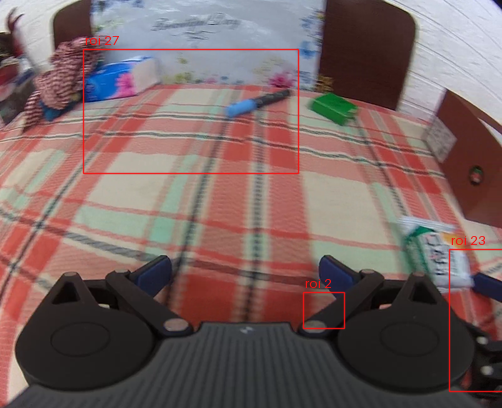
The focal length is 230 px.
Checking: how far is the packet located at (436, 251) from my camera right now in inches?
5.3 inches
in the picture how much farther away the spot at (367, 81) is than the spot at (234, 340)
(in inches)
12.8 inches
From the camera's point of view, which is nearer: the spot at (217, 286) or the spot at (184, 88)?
The spot at (217, 286)
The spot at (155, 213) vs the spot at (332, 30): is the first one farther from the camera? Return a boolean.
False
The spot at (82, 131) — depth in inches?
10.7 inches
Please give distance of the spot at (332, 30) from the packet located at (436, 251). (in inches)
15.9 inches
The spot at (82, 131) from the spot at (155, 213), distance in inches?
8.7 inches
